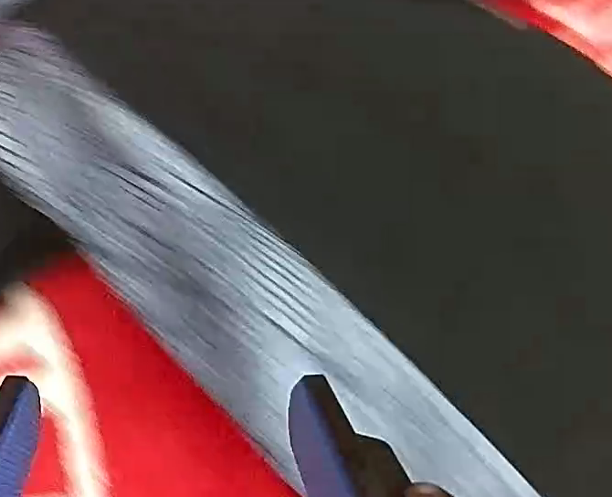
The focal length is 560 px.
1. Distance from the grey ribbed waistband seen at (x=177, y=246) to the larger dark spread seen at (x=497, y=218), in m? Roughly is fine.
About 0.10 meters
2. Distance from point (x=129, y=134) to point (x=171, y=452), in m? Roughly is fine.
About 0.12 meters
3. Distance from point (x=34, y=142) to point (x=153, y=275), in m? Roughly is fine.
About 0.07 meters
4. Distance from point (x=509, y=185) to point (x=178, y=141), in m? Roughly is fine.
About 0.11 meters
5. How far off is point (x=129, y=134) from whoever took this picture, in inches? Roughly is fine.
About 7 inches
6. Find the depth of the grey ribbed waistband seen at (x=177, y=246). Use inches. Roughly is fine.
About 7 inches
